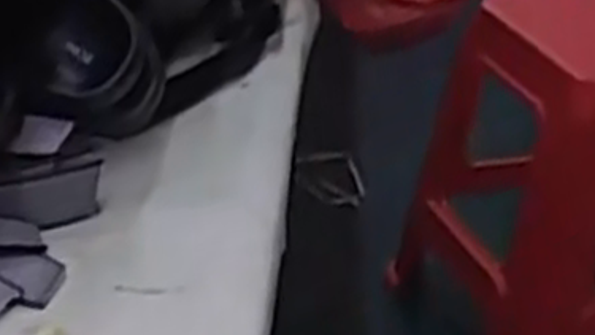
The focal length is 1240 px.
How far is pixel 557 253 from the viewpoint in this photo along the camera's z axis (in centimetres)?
149.8

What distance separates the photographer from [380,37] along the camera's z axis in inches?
41.93

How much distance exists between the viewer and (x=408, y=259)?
186.1cm

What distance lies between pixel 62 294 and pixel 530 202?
967 mm

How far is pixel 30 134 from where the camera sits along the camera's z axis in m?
0.652

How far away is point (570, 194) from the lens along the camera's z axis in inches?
57.83

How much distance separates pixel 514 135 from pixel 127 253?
123.2 cm

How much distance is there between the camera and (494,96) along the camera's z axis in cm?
172.7

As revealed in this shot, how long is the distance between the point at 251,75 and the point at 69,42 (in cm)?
18.1

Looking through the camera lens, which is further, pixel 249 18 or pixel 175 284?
pixel 249 18

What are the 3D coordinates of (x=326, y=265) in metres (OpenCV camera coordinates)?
(0.043, 0.148, 1.871)

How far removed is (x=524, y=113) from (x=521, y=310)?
37.6 centimetres

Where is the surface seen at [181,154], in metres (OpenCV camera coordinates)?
(-0.068, -0.007, 0.725)

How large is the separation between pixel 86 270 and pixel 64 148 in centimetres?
7.2

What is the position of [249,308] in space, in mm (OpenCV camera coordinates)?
(-23, 69, 605)

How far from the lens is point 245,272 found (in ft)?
2.105

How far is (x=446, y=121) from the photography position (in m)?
1.707

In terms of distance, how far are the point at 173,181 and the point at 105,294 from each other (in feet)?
0.377

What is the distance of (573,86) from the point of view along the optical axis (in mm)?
1426
